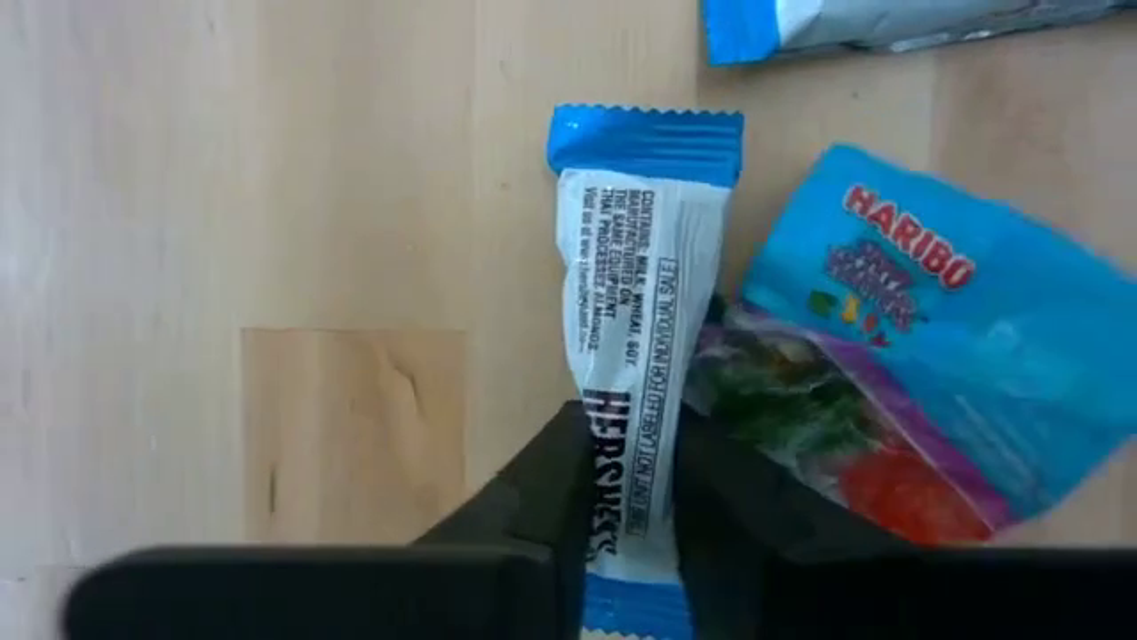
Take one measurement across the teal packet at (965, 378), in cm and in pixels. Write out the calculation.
Real span ≈ 7.2 cm
Opposite edges: (762, 251), (1100, 462)
Span in pixels = √((1100 - 762)² + (462 - 251)²) = 398 px
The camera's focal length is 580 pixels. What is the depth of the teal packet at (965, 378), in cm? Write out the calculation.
Depth = focal length · real span / span in pixels = 580 · 7.2 / 398 = 10.5 cm
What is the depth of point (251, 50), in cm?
10.7
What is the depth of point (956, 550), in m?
0.035
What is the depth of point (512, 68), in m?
0.108
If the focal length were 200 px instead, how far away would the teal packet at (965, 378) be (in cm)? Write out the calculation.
Depth = focal length · real span / span in pixels = 200 · 7.2 / 398 = 3.6 cm
